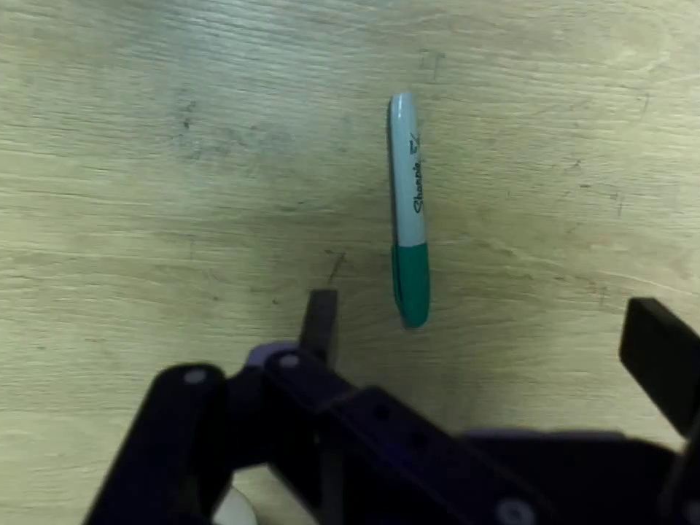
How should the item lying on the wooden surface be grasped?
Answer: Grip gently across its narrow barrel.
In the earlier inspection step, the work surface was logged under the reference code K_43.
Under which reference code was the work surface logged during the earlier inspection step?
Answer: The work surface was logged under the reference code K_43.
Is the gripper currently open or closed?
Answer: The gripper is open.
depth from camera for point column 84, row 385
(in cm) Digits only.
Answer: 33.8
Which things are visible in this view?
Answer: Sharpie marker, wood-grain surface, black gripper, partial pale round object
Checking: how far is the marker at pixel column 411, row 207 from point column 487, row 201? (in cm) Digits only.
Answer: 5.5
